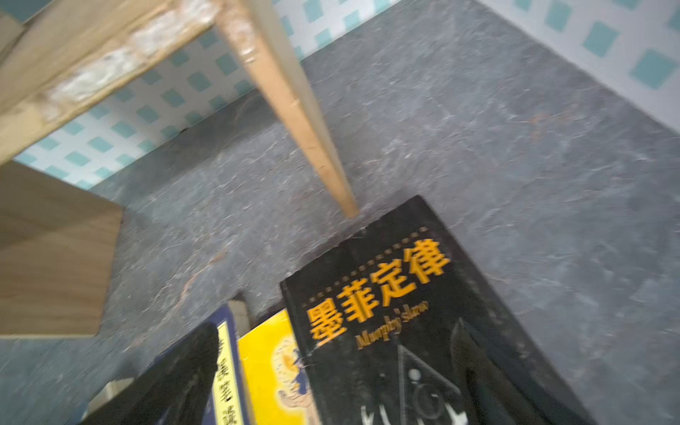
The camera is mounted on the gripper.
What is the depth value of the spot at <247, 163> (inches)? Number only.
14.3
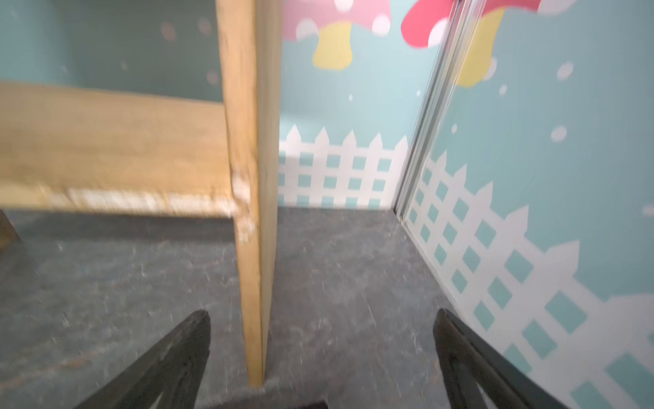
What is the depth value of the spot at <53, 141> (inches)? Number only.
5.8
